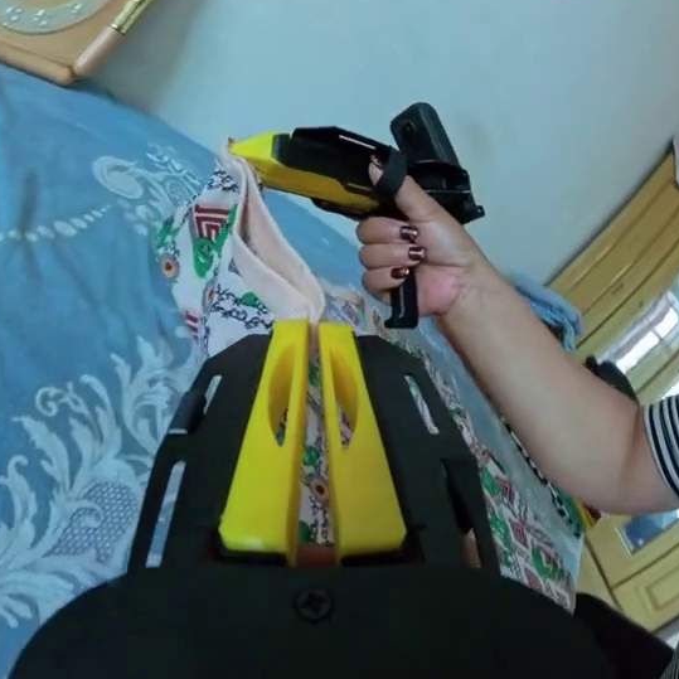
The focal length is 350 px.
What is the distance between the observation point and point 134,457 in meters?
0.195

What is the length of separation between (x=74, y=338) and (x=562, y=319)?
183.3 centimetres

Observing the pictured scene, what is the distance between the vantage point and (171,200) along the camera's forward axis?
463 millimetres

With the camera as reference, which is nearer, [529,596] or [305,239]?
[529,596]

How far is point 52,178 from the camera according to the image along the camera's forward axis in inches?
11.25

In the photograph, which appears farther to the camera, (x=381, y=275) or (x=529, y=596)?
(x=381, y=275)

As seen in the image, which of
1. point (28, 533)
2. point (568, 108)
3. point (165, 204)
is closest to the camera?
point (28, 533)

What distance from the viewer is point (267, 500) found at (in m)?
0.067

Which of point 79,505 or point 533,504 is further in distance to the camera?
point 533,504

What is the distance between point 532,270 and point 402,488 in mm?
2151

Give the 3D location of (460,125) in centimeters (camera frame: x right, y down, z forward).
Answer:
(41.1, -70.4, 100.8)

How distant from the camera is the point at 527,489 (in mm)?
733

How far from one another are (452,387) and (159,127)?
0.900m

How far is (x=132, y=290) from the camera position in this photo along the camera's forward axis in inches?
11.46

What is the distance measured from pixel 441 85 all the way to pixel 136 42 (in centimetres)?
83.6

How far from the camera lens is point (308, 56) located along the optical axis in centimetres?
69.7

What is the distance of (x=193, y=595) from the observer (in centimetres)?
4.6

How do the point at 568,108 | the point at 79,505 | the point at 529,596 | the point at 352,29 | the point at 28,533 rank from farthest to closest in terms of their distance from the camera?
the point at 568,108 > the point at 352,29 > the point at 79,505 > the point at 28,533 > the point at 529,596

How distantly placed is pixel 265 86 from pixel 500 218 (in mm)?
1157

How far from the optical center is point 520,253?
1697 millimetres

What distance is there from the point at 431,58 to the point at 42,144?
3.226ft

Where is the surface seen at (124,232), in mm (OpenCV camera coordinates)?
(-235, -118, 331)

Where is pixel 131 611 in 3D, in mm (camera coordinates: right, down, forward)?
(-33, 45, 41)
